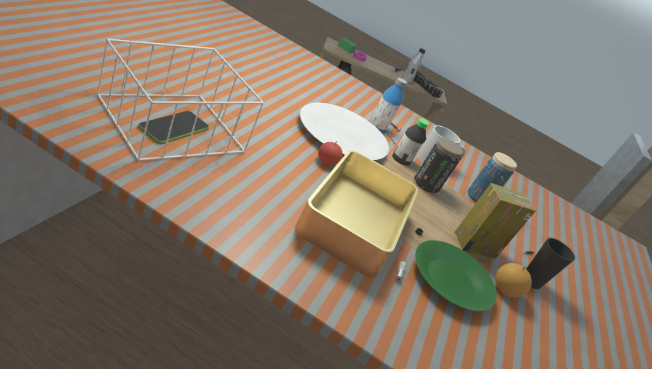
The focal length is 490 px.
Would you say the jar seen at (493,174) sits under 3 metres away from the camera? True or false? -> True
Is point (356,109) nearer the camera than the bottle seen at (410,143), or is it the reverse? -> The bottle seen at (410,143)
What is the distance between the camera and the bin seen at (360,209)? -> ~1.10 metres
Tell me the distance from the viewpoint to point (158,91). -> ~1.16 metres
What is the depth value of point (347,144)? -> ~1.32 metres
Tell me how far into the scene point (193,161) sits, measured from the camera. -> ~1.00 metres
How far does point (360,204) lie from the point of view of this shot? -> ~1.12 metres
